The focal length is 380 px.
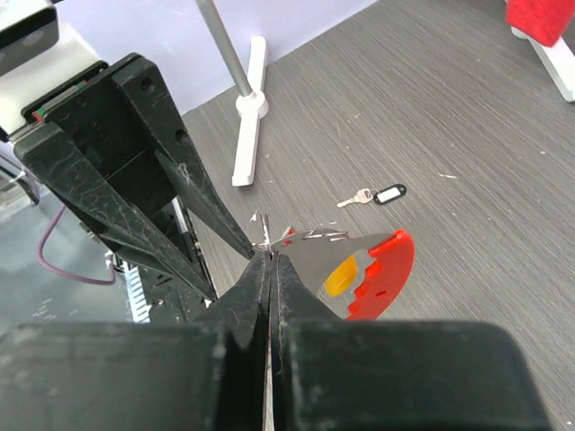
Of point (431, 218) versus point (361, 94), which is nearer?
point (431, 218)

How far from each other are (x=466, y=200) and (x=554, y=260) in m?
0.122

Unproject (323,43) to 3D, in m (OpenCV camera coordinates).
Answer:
(0.072, -0.346, 0.756)

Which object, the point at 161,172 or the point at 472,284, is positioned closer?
the point at 161,172

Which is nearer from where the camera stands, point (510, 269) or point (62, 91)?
point (62, 91)

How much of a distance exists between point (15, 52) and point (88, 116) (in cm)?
3.9

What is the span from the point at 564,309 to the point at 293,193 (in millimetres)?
371

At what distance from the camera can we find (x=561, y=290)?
1.398 feet

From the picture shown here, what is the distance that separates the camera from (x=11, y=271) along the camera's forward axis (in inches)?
27.73

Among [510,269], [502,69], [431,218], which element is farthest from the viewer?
[502,69]

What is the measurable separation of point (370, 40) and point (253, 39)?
23.9 cm

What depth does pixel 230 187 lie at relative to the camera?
643 millimetres

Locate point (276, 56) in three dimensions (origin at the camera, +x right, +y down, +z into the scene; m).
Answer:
(-0.024, -0.343, 0.805)

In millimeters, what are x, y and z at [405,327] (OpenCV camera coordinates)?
(11, 10, 34)

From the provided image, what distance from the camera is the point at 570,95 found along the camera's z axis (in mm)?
523

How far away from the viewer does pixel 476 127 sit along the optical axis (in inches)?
21.97

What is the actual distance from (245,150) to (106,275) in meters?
0.319

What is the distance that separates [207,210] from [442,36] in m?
0.634

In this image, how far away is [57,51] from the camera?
17.9 centimetres

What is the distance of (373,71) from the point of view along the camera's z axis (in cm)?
67.6

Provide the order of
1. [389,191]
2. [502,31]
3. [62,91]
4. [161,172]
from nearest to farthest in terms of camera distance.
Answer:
[62,91], [161,172], [389,191], [502,31]

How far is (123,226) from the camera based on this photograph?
7.55 inches

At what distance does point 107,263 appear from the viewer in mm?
636
